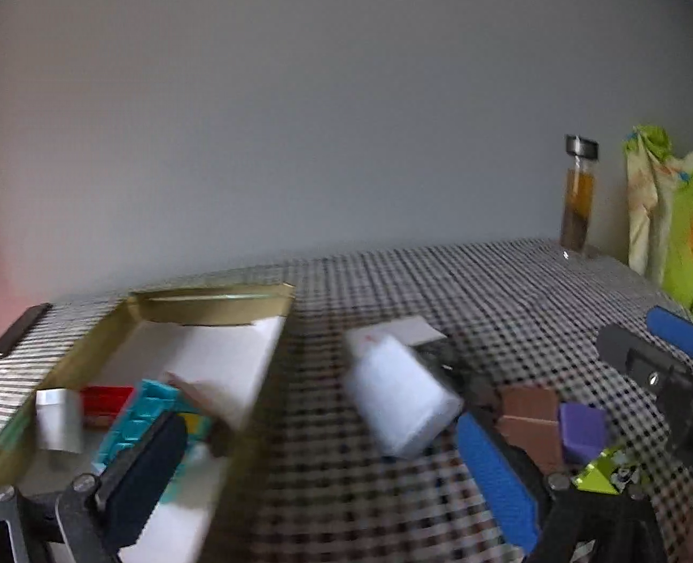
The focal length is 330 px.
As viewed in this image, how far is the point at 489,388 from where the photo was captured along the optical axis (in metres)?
0.194

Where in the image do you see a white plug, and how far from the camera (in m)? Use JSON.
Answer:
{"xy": [58, 420], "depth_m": 0.144}

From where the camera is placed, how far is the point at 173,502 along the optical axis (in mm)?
137

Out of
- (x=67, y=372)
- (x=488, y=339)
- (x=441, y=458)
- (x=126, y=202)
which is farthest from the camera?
(x=126, y=202)

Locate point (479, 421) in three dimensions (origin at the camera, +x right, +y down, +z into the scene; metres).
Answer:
(0.044, 0.044, 0.092)

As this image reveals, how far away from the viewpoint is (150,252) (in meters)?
0.447

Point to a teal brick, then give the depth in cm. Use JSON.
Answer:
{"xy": [138, 420], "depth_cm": 14.0}

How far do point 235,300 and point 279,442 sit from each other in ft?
0.497

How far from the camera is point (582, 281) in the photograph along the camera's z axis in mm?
396

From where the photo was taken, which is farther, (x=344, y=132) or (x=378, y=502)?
(x=344, y=132)

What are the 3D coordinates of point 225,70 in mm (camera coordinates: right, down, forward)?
(-158, -299, 362)

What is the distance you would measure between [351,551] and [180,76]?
0.541 meters

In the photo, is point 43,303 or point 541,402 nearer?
point 541,402

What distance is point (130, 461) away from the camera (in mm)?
63

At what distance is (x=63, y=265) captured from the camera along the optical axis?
0.415m

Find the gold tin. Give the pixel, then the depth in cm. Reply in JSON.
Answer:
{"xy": [63, 361], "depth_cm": 19.5}

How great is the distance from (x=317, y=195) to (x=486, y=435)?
1.386 ft

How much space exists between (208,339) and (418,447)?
8.62 inches

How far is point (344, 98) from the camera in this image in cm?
40.8

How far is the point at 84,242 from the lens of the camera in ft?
1.352
